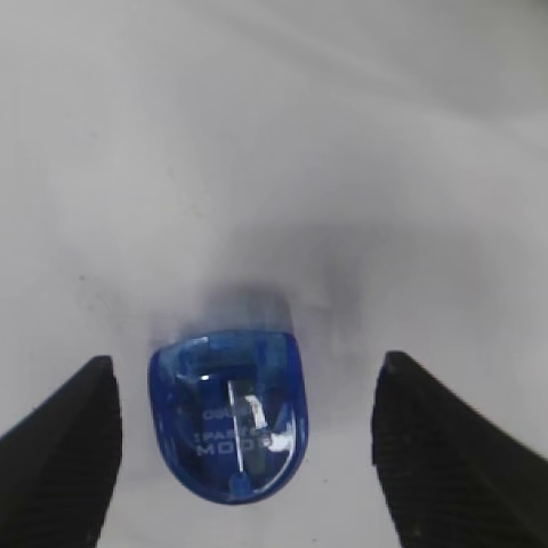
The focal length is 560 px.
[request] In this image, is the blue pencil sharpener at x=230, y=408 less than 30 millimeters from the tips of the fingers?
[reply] Yes
